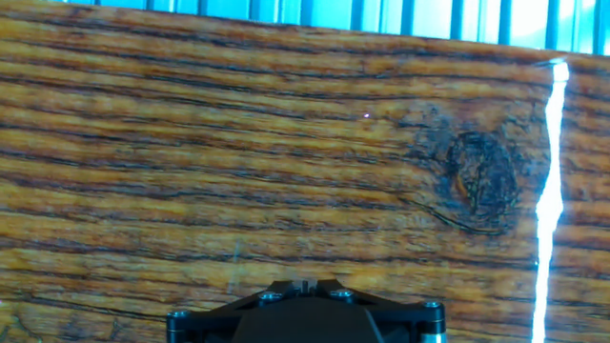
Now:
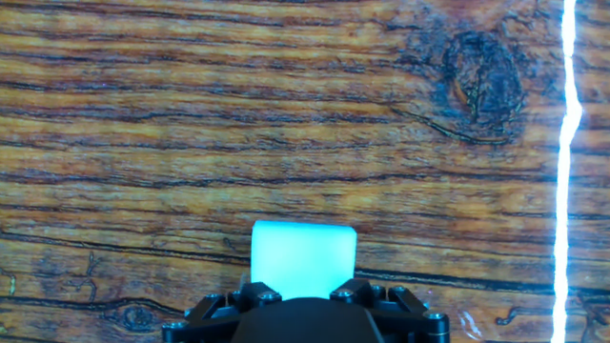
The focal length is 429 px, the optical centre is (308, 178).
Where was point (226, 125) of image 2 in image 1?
[247, 205]
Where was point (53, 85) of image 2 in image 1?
[88, 161]
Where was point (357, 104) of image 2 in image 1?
[368, 191]
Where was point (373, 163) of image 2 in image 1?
[380, 246]
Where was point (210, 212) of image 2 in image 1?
[228, 286]
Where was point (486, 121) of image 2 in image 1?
[484, 213]
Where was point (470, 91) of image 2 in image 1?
[470, 186]
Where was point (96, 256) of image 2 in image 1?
[120, 322]
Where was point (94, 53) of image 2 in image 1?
[128, 134]
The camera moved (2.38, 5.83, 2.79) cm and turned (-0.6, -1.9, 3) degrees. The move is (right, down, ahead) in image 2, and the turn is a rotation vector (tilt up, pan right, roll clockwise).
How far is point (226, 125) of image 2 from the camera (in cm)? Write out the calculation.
Same point in image 1: (247, 205)
Lens distortion: small
Without the rotation = (247, 205) rotated by (0.6, 1.9, -3) degrees = (263, 203)
Parallax in y = 203 - 125 = 78 px
Pixels from centre = 203 - 178 = 25 px
Depth = (focal length * move down - pixels from centre * move ahead) / parallax = (429 * 5.83 - 25 * 2.79) / 78 = (2501.07 - 69.75) / 78 = 2431.32 / 78 = 31.2 cm
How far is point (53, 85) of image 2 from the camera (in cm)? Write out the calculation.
Same point in image 1: (88, 161)
Lens distortion: small
Without the rotation = (88, 161) rotated by (0.6, 1.9, -3) degrees = (105, 168)
Parallax in y = 168 - 85 = 83 px
Pixels from centre = 168 - 178 = -10 px
Depth = (focal length * move down - pixels from centre * move ahead) / parallax = (429 * 5.83 - (-10) * 2.79) / 83 = (2501.07 - (-27.9)) / 83 = 2528.97 / 83 = 30.5 cm
